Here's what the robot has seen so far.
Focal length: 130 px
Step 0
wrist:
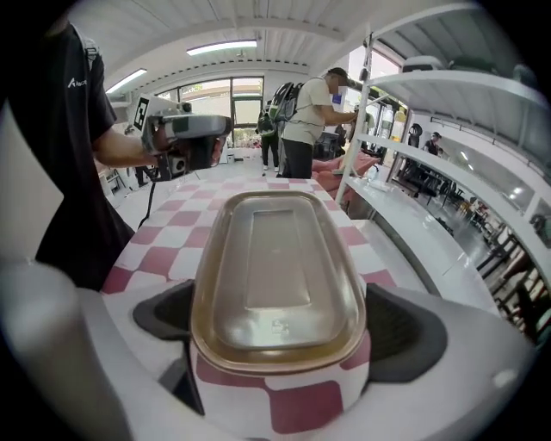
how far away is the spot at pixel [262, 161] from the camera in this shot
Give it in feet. 12.5ft
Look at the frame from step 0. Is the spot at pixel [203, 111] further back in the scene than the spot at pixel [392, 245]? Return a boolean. True
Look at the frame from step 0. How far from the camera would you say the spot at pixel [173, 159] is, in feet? 0.6ft
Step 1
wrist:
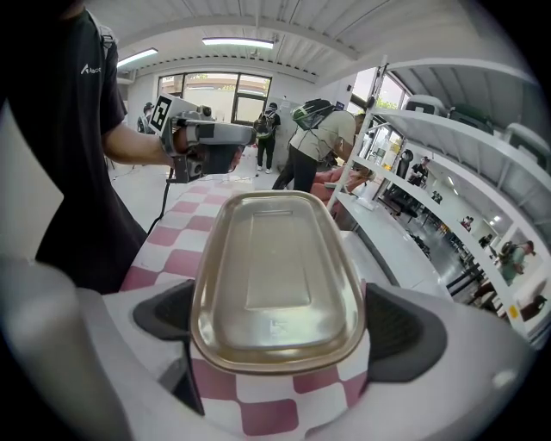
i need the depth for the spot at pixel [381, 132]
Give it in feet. 13.0ft
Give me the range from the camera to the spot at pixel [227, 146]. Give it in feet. 0.6ft
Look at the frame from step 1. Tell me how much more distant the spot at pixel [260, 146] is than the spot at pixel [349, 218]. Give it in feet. 4.5ft
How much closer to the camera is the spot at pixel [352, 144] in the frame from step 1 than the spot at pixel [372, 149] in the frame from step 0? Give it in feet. 9.8ft
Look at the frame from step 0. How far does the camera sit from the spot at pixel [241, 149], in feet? 11.8ft
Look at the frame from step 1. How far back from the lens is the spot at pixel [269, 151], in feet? 10.7ft
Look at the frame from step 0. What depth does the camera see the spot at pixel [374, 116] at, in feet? 12.2ft
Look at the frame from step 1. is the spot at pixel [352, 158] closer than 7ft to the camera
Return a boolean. True
